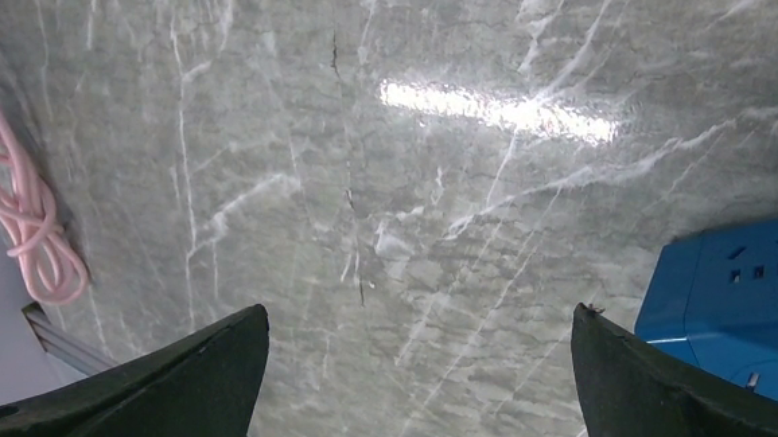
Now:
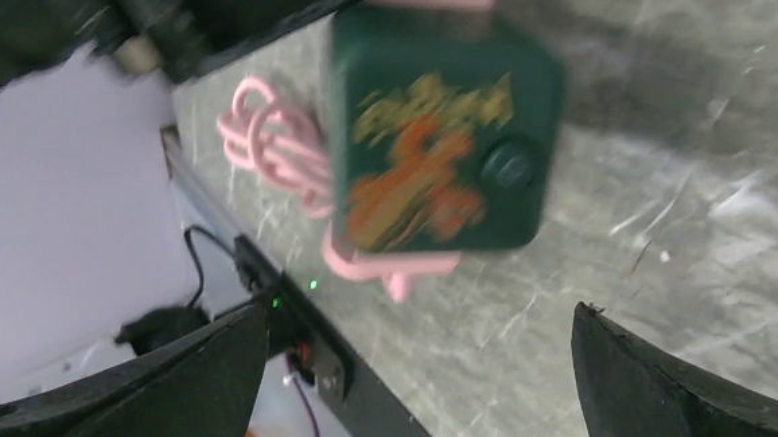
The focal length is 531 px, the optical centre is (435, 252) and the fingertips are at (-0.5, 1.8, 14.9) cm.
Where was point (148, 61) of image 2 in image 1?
out of view
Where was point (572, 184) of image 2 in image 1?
[309, 258]
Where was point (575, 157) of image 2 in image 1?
[302, 241]
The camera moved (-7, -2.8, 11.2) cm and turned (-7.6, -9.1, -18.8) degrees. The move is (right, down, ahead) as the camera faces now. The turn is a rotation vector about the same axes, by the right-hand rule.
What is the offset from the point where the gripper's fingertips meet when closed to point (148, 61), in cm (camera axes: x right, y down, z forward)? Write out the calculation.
In image 1: out of view, so can't triangulate
Estimated depth ≈ 13.7 cm
Right of the camera = (x - centre x) × depth / focal length = (148 - 435) × 13.7 / 531 = -7.4 cm
Down from the camera = (y - centre y) × depth / focal length = (61 - 252) × 13.7 / 531 = -4.9 cm
Offset = (right, down, depth) - fingertips = (-7.4, -4.9, 13.7) - (-0.5, 1.8, 14.9) = (-6.9, -6.7, -1.2) cm
If I closed now, would that point be between the fingertips? no
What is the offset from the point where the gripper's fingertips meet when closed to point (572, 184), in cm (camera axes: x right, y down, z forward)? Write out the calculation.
In image 1: (309, 258)
Lens distortion: small
With the camera's turn undone = (309, 258) rotated by (7.6, 9.1, 18.8) degrees = (409, 162)
Shift in x = 409 - 572 = -163 px
Pixels from centre = 409 - 435 = -26 px
Depth = (focal length × move right - pixels from centre × move ahead) / shift = (531 × (-7) - (-26) × 11.2) / (-163) = (-3717 - (-291.2)) / (-163) = -3425.8 / (-163) = 21.0 cm
Right of the camera = (x - centre x) × depth / focal length = (572 - 435) × 21.0 / 531 = 5.4 cm
Down from the camera = (y - centre y) × depth / focal length = (184 - 252) × 21.0 / 531 = -2.7 cm
Offset = (right, down, depth) - fingertips = (5.4, -2.7, 21.0) - (-0.5, 1.8, 14.9) = (5.9, -4.5, 6.1) cm
If I closed now, would that point be between the fingertips? no
